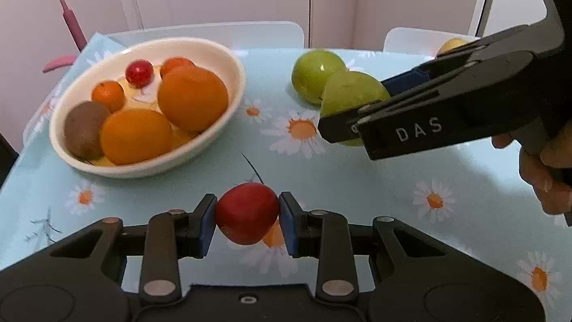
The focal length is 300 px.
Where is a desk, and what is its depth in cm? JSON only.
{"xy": [354, 176], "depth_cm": 22.9}
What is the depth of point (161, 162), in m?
0.210
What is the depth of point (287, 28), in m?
0.346
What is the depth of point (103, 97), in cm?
28.0
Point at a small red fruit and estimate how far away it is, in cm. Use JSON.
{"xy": [248, 218], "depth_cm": 12.9}
